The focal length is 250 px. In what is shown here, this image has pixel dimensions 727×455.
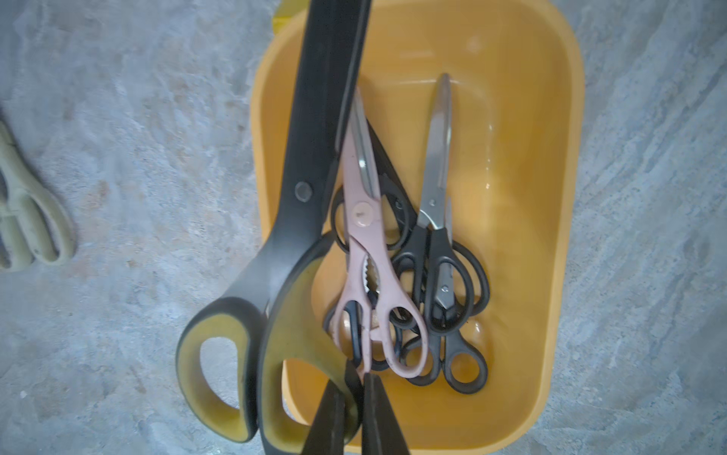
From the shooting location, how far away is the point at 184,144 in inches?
8.34

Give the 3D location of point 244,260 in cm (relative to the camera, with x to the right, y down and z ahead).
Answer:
(-9.8, 2.1, 22.5)

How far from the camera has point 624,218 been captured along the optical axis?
190 millimetres

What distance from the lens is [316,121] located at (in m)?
0.08

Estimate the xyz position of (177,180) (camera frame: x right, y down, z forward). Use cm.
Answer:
(-15.2, -4.4, 21.8)

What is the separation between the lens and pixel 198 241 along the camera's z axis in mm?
226

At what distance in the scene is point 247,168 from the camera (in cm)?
21.1

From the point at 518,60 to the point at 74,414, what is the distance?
1.638 ft

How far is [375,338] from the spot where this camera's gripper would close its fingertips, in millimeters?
104

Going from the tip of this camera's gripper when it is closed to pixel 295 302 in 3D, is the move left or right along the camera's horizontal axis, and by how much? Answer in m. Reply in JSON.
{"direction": "left", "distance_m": 0.021}

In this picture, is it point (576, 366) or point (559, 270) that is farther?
point (576, 366)

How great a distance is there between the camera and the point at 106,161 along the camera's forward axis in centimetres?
22.1

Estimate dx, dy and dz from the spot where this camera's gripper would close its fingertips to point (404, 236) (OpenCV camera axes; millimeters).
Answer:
(36, -50, 94)

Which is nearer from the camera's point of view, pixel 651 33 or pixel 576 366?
pixel 651 33

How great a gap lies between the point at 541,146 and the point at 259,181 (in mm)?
159

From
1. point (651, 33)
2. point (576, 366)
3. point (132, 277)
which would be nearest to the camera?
point (651, 33)

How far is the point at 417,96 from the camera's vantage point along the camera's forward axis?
186mm

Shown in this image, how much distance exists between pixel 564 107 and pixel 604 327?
0.596ft

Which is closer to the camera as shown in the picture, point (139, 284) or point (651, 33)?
point (651, 33)

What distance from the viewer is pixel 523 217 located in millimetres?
162

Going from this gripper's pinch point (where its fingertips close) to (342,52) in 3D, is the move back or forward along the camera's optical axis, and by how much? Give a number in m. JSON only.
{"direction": "back", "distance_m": 0.023}

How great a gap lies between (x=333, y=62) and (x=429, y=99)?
0.446 ft

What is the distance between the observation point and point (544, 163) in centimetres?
14.1

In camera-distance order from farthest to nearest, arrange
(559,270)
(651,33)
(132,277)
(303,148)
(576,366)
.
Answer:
(132,277), (576,366), (651,33), (559,270), (303,148)

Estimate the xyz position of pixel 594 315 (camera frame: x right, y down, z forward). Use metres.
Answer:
(0.193, 0.060, 0.205)

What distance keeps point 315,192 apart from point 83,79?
0.27m

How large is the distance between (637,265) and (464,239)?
13.2 centimetres
